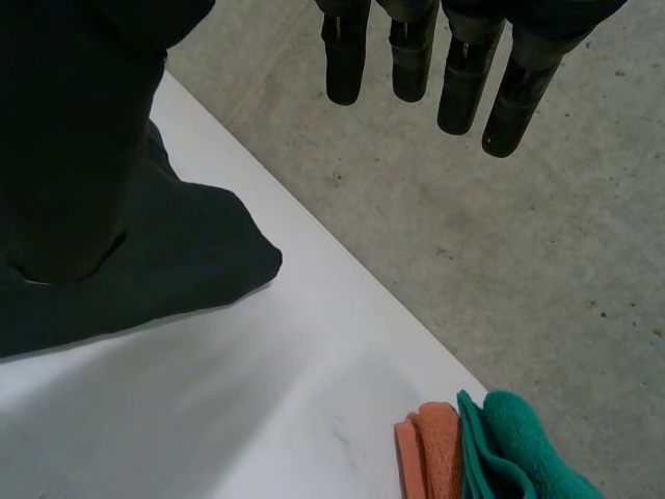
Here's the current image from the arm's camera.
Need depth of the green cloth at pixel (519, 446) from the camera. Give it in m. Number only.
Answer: 0.289
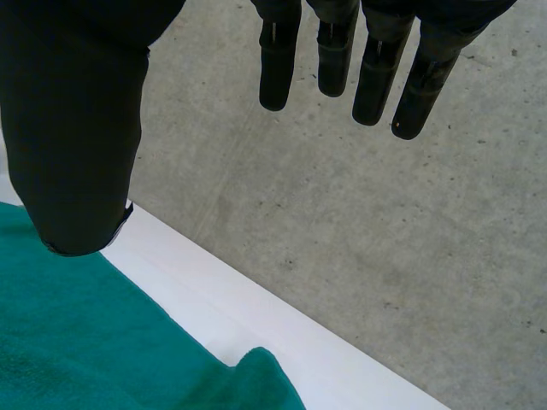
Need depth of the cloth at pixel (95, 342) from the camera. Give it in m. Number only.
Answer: 0.358
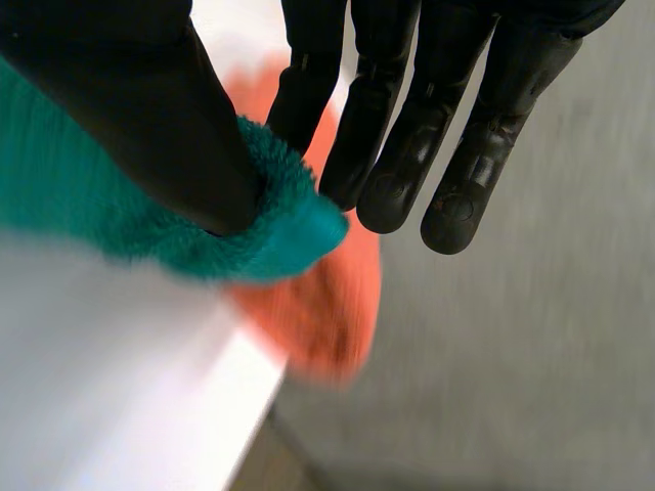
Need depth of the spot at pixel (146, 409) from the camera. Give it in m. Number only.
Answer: 0.198
